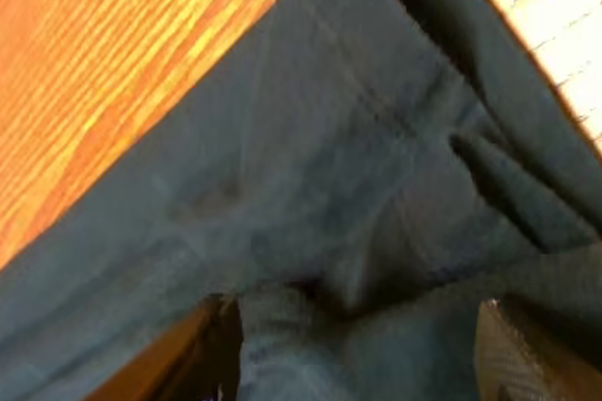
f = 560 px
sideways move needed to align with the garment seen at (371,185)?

right: 4 mm

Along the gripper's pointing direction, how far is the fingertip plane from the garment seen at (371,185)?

52 mm

